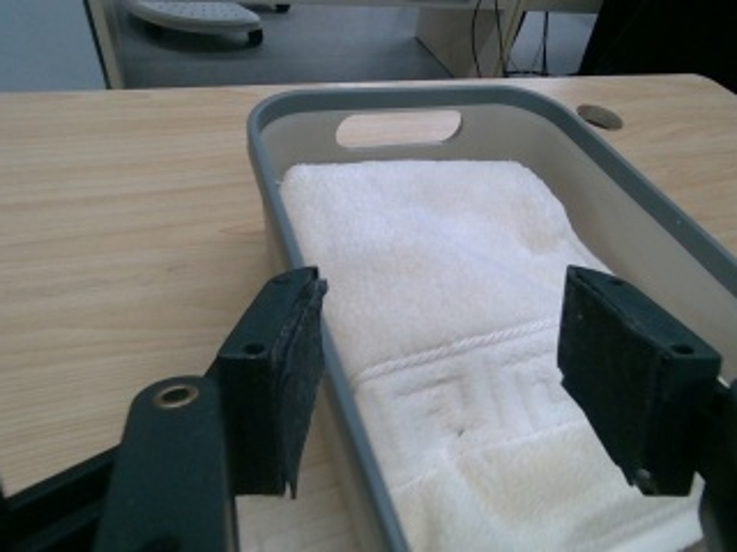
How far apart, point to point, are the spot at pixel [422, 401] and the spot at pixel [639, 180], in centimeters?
17.2 cm

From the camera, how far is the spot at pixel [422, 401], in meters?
0.185 m

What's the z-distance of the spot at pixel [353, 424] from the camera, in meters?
0.141 m

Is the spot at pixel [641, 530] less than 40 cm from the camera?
yes

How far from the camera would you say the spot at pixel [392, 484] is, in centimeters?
16.8 cm

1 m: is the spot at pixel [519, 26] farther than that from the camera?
yes

